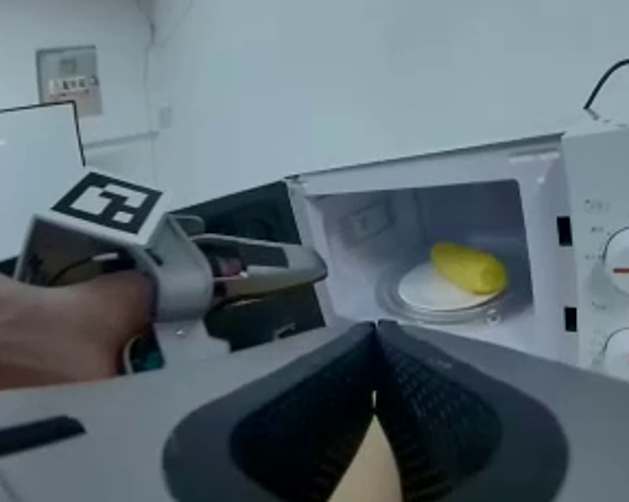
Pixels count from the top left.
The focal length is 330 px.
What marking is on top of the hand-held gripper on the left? It has a black and white square fiducial marker.
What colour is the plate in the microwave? White
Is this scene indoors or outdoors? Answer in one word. Indoors
Quick check: how far is the corn at (468, 269) from the microwave at (623, 241)? I need it in cm. Tell me briefly. My estimate is 23.5 centimetres.
